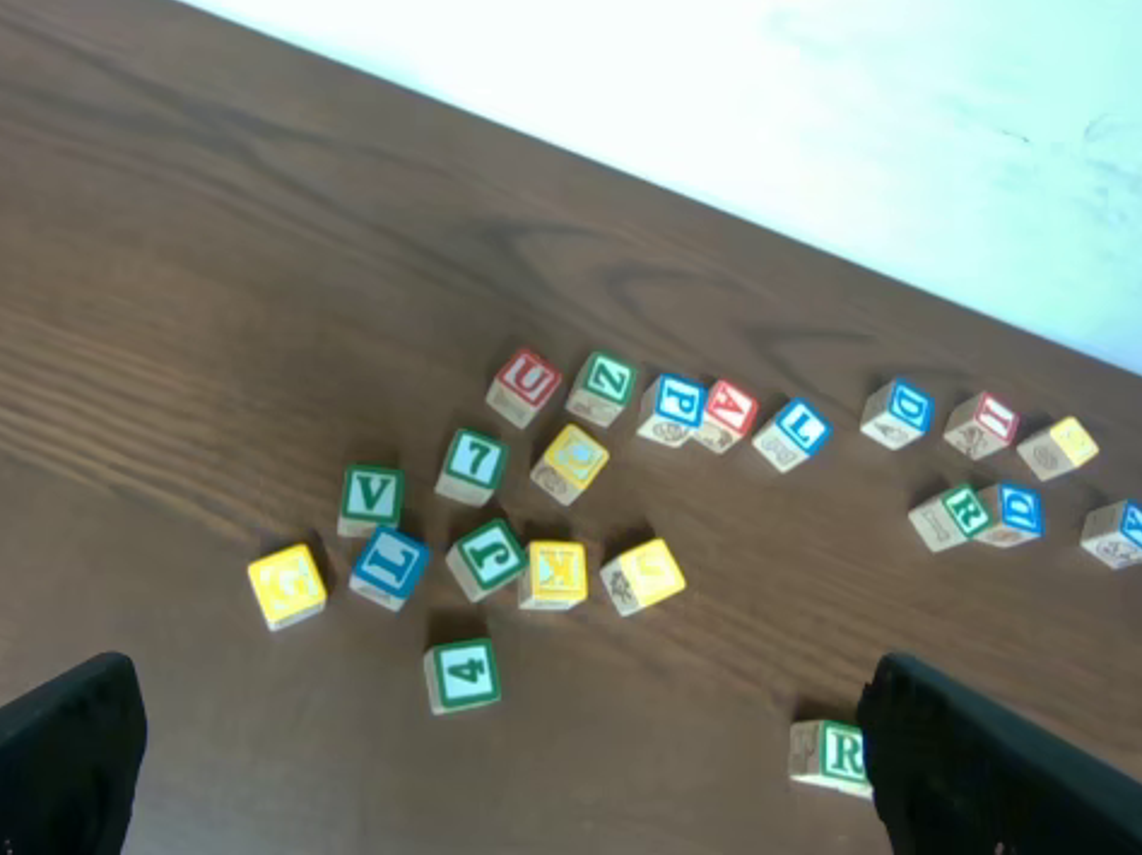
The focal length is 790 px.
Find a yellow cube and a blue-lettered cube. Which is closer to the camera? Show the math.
Yellow cube: pixel (552, 581), depth ≈ 41.2 cm
Blue-lettered cube: pixel (789, 441), depth ≈ 48.7 cm
Comparison: 41.2 < 48.7
Answer: yellow cube
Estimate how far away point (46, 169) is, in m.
0.477
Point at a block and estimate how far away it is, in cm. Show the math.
Location: (285, 576)
Edge pixels: (275, 553), (301, 620)
Apparent span = √((301 − 275)² + (620 − 553)²) = 72 px
Actual span ≈ 3.5 cm
Depth = focal length × actual span ÷ apparent span = 790 × 3.5 ÷ 72 = 38.4 cm
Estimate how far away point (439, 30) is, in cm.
52.6
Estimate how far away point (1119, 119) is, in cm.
46.5
